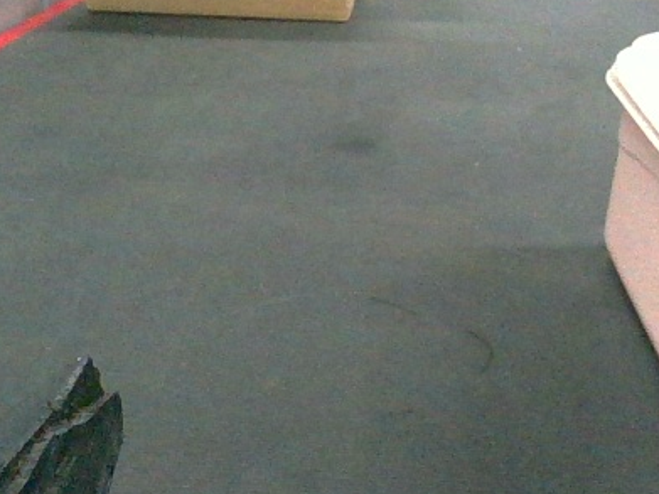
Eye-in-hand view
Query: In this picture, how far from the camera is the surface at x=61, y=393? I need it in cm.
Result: 8.7 cm.
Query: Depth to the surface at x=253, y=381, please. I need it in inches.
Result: 16.3 in.
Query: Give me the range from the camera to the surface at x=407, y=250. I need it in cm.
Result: 54.0 cm.
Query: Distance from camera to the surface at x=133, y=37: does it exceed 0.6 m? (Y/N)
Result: Y.
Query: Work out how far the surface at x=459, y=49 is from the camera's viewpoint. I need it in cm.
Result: 101.6 cm.
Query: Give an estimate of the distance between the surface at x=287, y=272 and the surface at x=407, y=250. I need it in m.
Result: 0.098 m.
